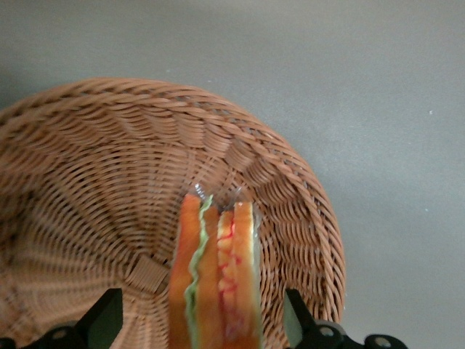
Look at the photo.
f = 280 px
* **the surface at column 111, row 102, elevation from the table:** 4.9 centimetres
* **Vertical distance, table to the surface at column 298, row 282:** 2.7 centimetres
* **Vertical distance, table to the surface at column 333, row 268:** 5.0 centimetres
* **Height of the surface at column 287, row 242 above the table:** 1.9 centimetres
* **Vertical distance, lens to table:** 23.2 centimetres
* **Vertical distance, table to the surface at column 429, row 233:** 0.0 centimetres
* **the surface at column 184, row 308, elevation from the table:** 9.0 centimetres
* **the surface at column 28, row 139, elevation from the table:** 3.8 centimetres
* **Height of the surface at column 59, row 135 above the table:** 3.1 centimetres
